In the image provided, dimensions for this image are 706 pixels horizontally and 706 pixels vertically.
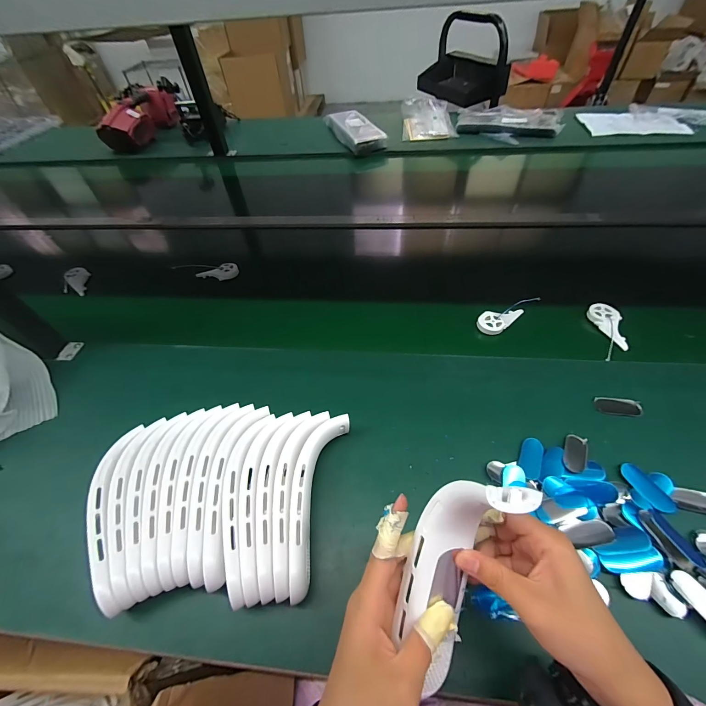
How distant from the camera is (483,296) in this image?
2.15 metres

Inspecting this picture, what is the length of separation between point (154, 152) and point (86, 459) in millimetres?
1178

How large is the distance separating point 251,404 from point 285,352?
0.506 ft

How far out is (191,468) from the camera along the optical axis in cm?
38.4

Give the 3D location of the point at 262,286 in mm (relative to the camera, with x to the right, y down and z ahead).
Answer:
(-411, -303, 1448)

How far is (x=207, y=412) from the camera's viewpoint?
0.44m

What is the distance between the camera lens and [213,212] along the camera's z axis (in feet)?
4.68

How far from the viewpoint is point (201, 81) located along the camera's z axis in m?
0.94

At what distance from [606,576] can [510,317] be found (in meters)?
0.38

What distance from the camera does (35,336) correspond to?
53.4 centimetres

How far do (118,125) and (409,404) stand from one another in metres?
1.35

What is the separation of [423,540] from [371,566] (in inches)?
1.71

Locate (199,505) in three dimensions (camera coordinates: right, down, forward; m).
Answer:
(-0.171, 0.170, 0.356)

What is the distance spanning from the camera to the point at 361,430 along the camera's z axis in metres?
0.44

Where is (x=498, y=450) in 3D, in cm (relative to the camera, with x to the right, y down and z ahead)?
(19.1, 12.8, 41.8)

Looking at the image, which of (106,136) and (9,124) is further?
(9,124)

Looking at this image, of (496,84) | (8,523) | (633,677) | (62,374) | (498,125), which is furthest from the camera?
(496,84)

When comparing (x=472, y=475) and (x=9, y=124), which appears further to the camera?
(x=9, y=124)

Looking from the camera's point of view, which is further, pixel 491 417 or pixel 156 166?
pixel 156 166

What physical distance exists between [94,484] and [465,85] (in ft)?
5.86

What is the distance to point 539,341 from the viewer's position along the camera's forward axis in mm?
579

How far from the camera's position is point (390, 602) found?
25.6cm

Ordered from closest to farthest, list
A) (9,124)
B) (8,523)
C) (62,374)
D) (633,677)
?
(633,677) < (8,523) < (62,374) < (9,124)
